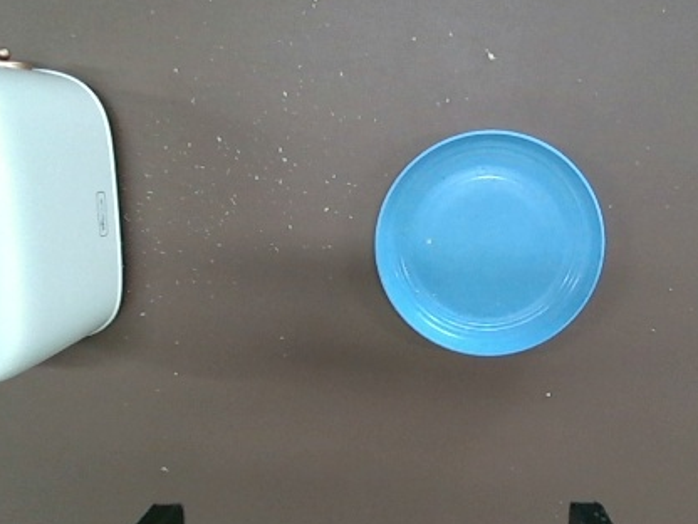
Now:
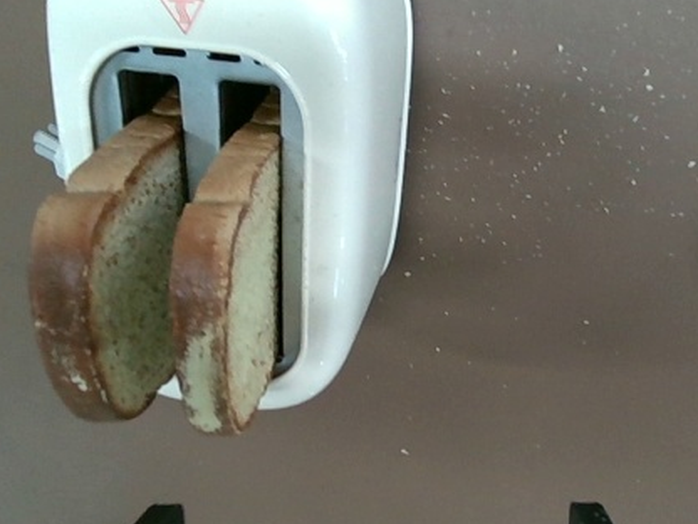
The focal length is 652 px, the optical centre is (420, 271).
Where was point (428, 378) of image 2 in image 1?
[173, 400]
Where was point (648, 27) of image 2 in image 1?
[274, 120]
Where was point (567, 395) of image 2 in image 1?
[283, 402]
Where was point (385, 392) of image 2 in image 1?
[141, 417]
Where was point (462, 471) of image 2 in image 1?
[215, 482]
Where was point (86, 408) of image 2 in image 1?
out of view
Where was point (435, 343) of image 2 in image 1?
[173, 369]
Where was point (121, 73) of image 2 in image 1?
out of view
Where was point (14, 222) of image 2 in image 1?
out of view
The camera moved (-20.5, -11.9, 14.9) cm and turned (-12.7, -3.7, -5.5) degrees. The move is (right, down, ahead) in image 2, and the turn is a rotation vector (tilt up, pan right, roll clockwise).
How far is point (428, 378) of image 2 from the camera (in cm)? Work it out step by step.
Match in image 1: (173, 400)
Lens distortion: small
With the camera's turn undone = (173, 400) rotated by (12.7, 3.7, 5.5) degrees = (219, 232)
Shift in x = 219 - 428 = -209 px
Pixels from centre = 219 - 420 = -201 px
Depth = (focal length * move right - pixels from centre * move ahead) / shift = (652 * (-20.5) - (-201) * 14.9) / (-209) = (-13366 - (-2994.9)) / (-209) = -10371.1 / (-209) = 49.6 cm
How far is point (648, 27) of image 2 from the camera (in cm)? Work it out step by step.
Match in image 1: (274, 120)
Lens distortion: small
With the camera's turn undone = (274, 120) rotated by (12.7, 3.7, 5.5) degrees = (331, -53)
Shift in x = 331 - 648 = -317 px
Pixels from centre = 331 - 420 = -89 px
Depth = (focal length * move right - pixels from centre * move ahead) / shift = (652 * (-20.5) - (-89) * 14.9) / (-317) = (-13366 - (-1326.1)) / (-317) = -12039.9 / (-317) = 38.0 cm
